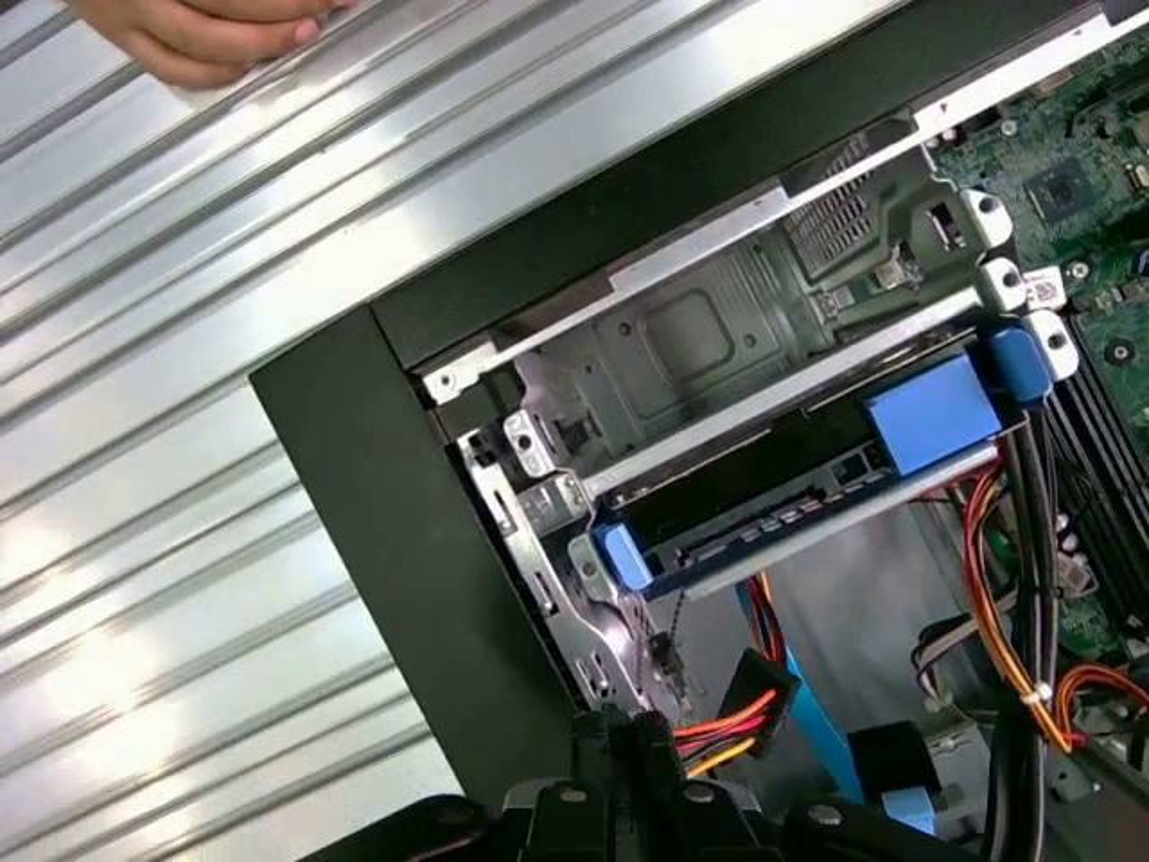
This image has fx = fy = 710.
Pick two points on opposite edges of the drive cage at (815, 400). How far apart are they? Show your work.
Real size ≈ 13.7 cm
Endpoints: (514, 563), (1025, 288)
Size in the image = sqrt((1025 - 514)^2 + (563 - 288)^2) = 580 px
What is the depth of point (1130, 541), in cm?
29.7
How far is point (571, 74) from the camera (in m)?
0.328
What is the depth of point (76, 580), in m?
0.371
